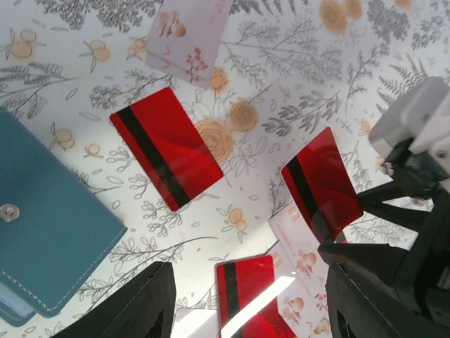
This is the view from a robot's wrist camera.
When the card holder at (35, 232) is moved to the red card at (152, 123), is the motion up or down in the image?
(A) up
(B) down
A
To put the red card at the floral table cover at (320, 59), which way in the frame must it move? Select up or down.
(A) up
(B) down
A
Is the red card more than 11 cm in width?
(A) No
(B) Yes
A
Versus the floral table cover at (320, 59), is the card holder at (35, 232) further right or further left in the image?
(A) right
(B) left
B
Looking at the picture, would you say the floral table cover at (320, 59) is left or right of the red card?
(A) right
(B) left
A
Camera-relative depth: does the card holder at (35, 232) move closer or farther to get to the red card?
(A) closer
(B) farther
B
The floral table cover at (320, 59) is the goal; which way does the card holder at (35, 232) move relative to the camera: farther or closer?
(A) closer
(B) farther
B
